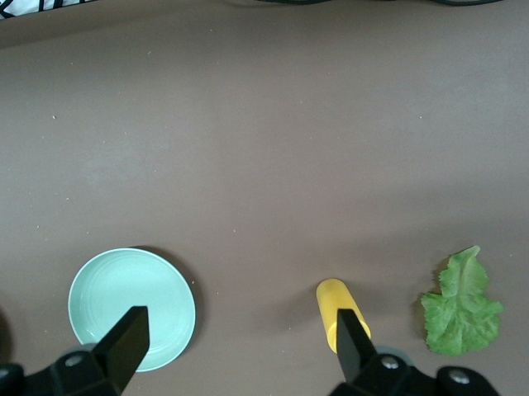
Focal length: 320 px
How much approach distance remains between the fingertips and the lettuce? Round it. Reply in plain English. It's 29 cm.
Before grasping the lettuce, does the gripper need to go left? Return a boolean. False
